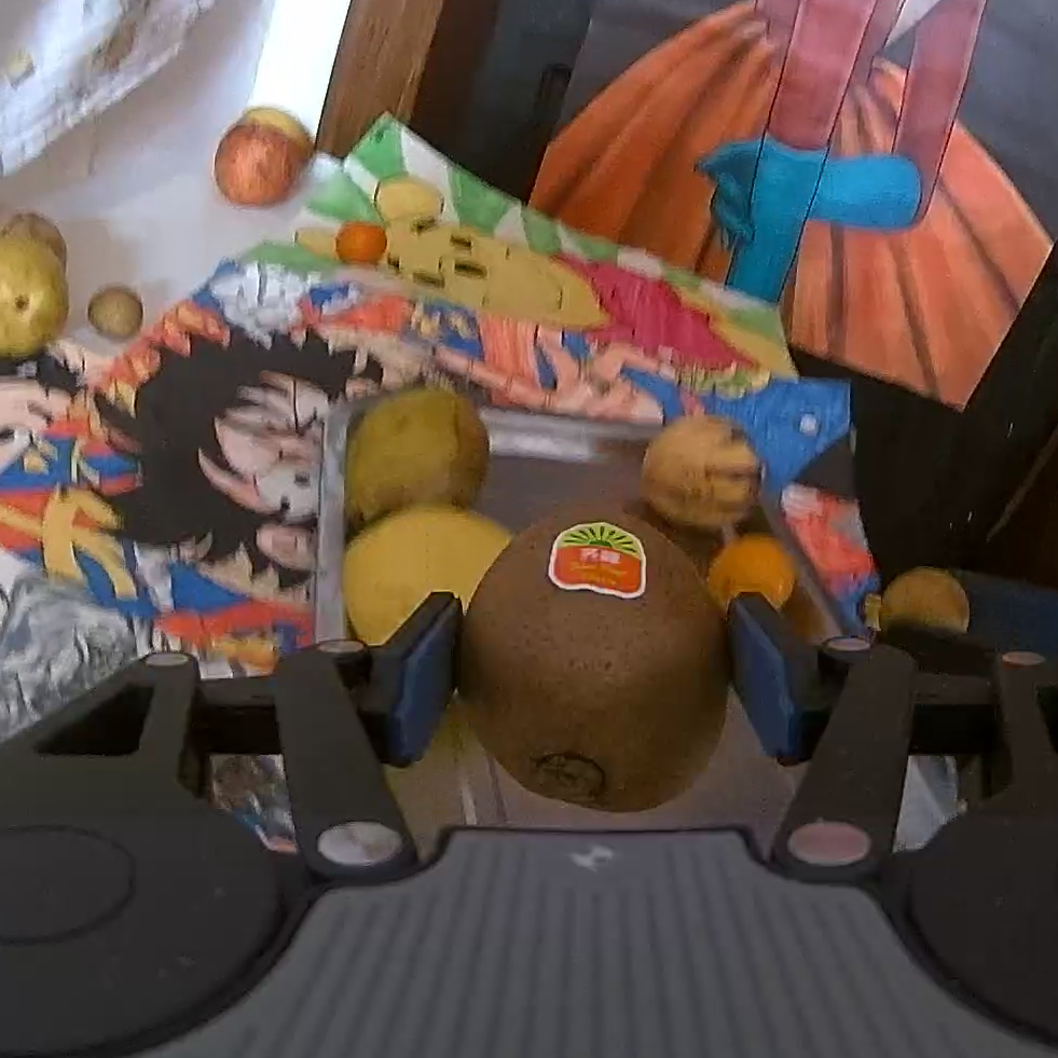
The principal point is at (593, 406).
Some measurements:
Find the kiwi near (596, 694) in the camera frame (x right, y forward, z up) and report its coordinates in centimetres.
(0.0, 12.0, -4.3)
